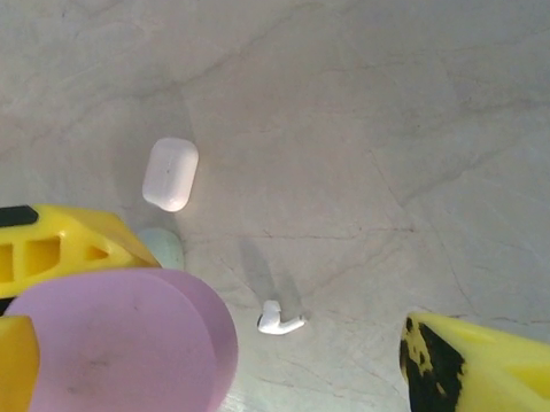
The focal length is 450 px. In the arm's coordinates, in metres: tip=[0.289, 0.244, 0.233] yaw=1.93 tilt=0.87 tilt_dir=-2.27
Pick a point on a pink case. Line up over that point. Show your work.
Pink case: pixel (124, 356)
Spot straight below the gripper: (226, 336)
Error right in the picture ≈ -0.024 m
Error up in the picture ≈ -0.005 m
Picture right, in the arm's axes = (cos(yaw), sin(yaw)) = (cos(1.93), sin(1.93)) = (-0.352, 0.936)
Picture up, in the arm's axes = (-sin(yaw), cos(yaw)) = (-0.936, -0.352)
Move = error right × picture right + error up × picture up = -0.024 × (-0.352, 0.936) + (-0.005) × (-0.936, -0.352) = (0.013, -0.021) m
Goal = tip + move = (0.289, 0.244) + (0.013, -0.021) = (0.302, 0.223) m
Length of the move = √(0.013² + (-0.021)²) = 0.025 m
Lined up already (within 0.02 m)? 0.025 ≥ 0.02, so no
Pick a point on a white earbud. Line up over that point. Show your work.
White earbud: pixel (272, 324)
Spot straight below the gripper: (226, 336)
Error right in the picture ≈ -0.082 m, after correcting for the viewing angle (in raw pixels, the point is right of the landing spot)
Error up in the picture ≈ -0.011 m, after correcting for the viewing angle (in raw pixels, the point is above the landing spot)
Picture right, in the arm's axes = (cos(yaw), sin(yaw)) = (cos(1.93), sin(1.93)) = (-0.352, 0.936)
Picture up, in the arm's axes = (-sin(yaw), cos(yaw)) = (-0.936, -0.352)
Move = error right × picture right + error up × picture up = -0.082 × (-0.352, 0.936) + (-0.011) × (-0.936, -0.352) = (0.039, -0.073) m
Goal = tip + move = (0.289, 0.244) + (0.039, -0.073) = (0.328, 0.171) m
Length of the move = √(0.039² + (-0.073)²) = 0.083 m
Lined up already (within 0.02 m)? 0.083 ≥ 0.02, so no
